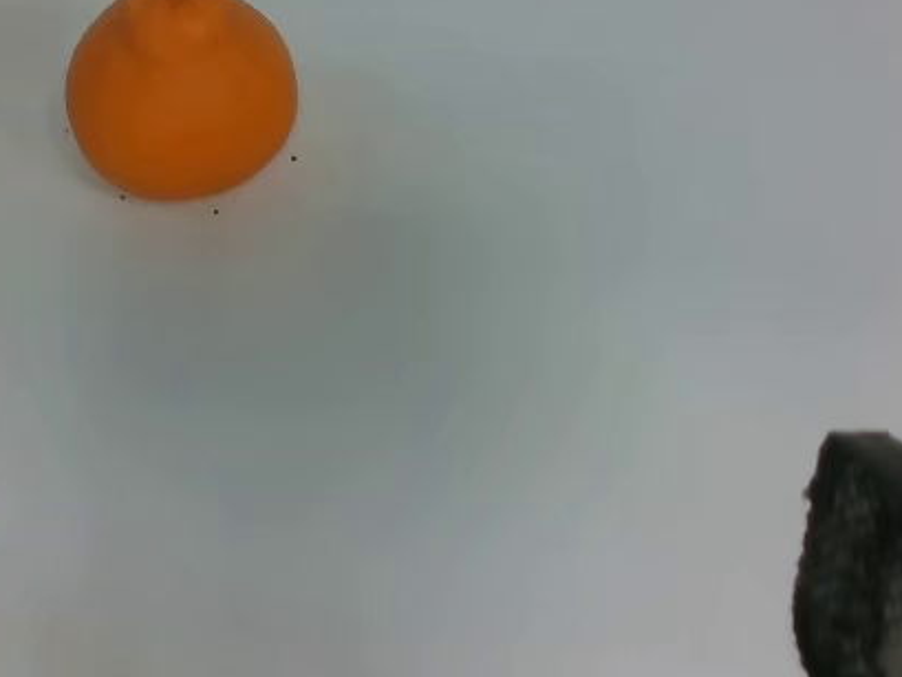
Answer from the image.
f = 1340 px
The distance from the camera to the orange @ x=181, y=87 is 454 millimetres.
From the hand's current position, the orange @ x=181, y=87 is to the left.
